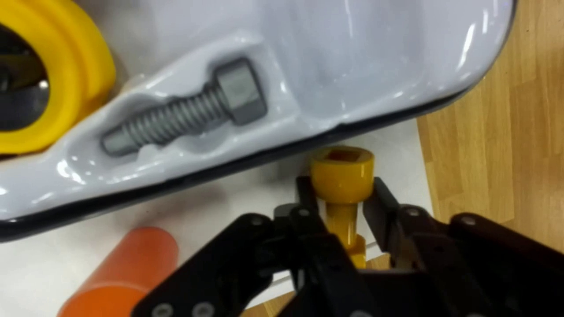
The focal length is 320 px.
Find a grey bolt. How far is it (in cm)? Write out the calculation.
Position in the image: (189, 110)
Endpoints: (102, 148), (259, 84)
Size in the image = √((259 − 102)² + (148 − 84)²) = 170 px
Physical size ≈ 5.4 cm
Depth = focal length × physical size / size in the image = 320 × 5.4 / 170 = 10.2 cm
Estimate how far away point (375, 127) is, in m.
0.119
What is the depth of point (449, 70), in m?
0.102
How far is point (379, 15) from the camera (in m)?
0.111
